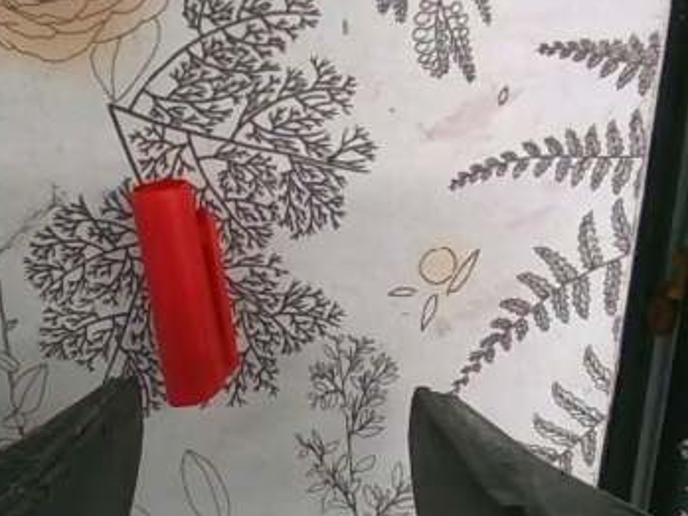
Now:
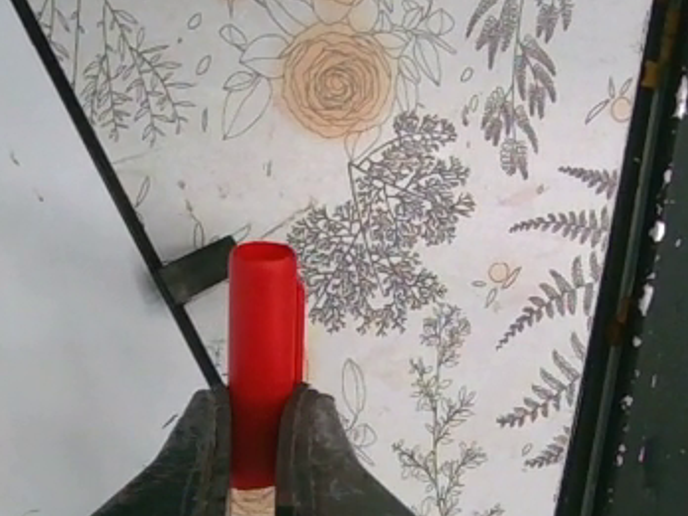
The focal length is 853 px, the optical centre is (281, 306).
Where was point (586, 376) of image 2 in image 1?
[615, 412]
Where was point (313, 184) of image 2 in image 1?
[50, 159]
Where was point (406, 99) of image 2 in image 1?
out of view
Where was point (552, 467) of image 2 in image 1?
out of view
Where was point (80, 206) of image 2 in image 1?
out of view
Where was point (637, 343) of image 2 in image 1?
out of view
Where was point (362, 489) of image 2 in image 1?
on the gripper
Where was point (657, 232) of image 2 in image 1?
out of view
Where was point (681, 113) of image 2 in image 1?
out of view
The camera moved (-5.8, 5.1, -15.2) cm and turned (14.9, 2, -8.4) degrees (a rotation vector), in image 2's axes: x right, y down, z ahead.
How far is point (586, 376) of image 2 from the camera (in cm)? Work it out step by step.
Match in image 1: (615, 412)
Lens distortion: small
With the camera's turn undone = (615, 412) rotated by (-14.9, -2, 8.4) degrees = (568, 697)
Parallax in y = 697 - 376 = 321 px
Pixels from centre = 697 - 306 = 391 px
Depth = (focal length · move down - pixels from centre · move ahead) / parallax = (853 · 5.1 - 391 · (-15.2)) / 321 = (4350.3 - (-5943.2)) / 321 = 10293.5 / 321 = 32.1 cm
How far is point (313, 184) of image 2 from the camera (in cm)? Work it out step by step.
Match in image 1: (50, 159)
Lens distortion: small
With the camera's turn undone = (50, 159) rotated by (-14.9, -2, 8.4) degrees = (29, 347)
Parallax in x = 29 - 313 = -284 px
Pixels from centre = 29 - 281 = -252 px
Depth = (focal length · move right - pixels from centre · move ahead) / parallax = (853 · (-5.8) - (-252) · (-15.2)) / (-284) = (-4947.4 - 3830.4) / (-284) = -8777.8 / (-284) = 30.9 cm
